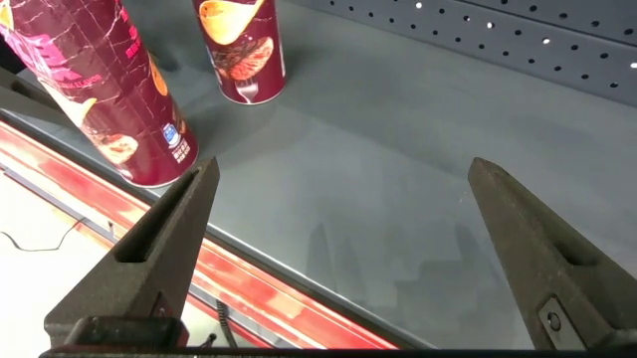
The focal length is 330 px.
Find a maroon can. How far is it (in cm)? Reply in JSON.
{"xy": [74, 40], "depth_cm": 14.5}
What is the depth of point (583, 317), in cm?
6.8
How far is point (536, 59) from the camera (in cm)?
31.2
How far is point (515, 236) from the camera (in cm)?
9.4
